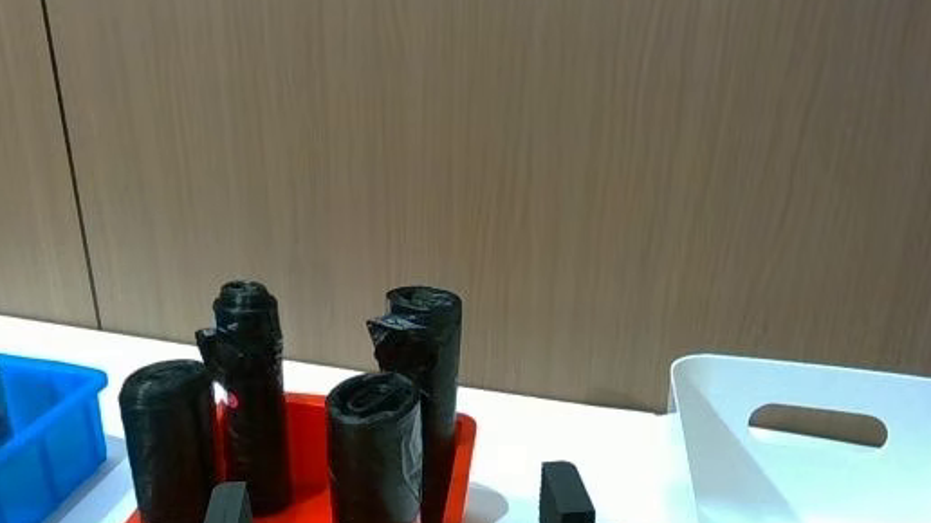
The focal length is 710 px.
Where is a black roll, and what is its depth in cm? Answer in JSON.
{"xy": [372, 408], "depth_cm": 31.8}
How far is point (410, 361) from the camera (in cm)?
41.8
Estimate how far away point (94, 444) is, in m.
0.534
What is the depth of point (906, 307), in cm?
51.2
